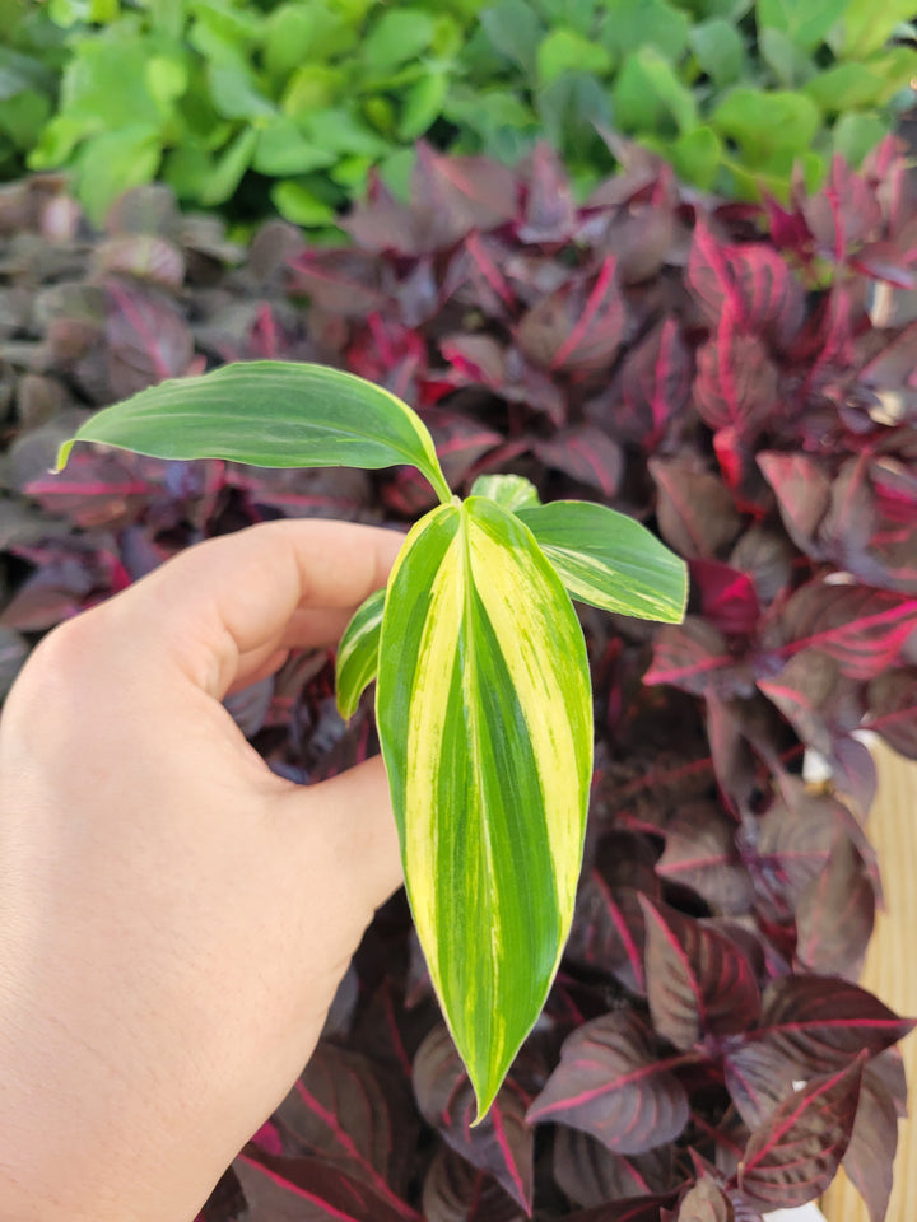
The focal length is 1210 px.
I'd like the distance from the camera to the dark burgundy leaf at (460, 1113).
Looks like 28.7cm.
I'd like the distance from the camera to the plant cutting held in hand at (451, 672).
Looks like 19.4cm.
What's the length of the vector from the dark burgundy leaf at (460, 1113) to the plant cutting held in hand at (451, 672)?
About 14.4cm.
